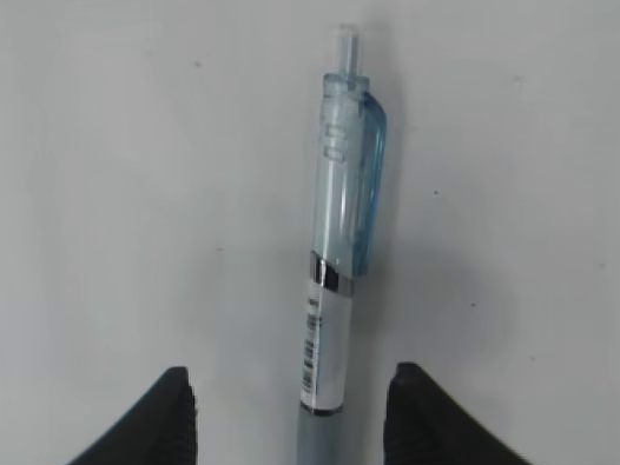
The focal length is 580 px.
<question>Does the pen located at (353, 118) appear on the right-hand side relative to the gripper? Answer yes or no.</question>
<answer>yes</answer>
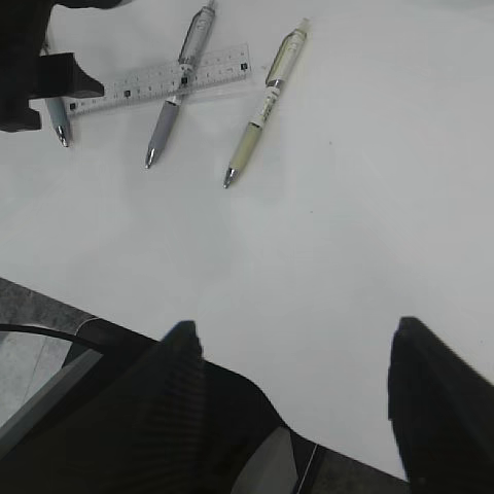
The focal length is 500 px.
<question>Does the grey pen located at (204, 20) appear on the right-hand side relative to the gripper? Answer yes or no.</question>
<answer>no</answer>
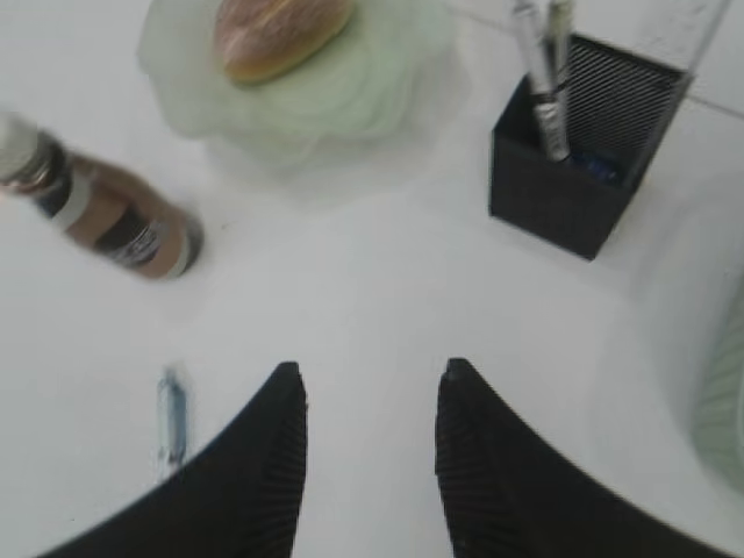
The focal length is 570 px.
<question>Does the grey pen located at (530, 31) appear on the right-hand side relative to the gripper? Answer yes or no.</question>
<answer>yes</answer>
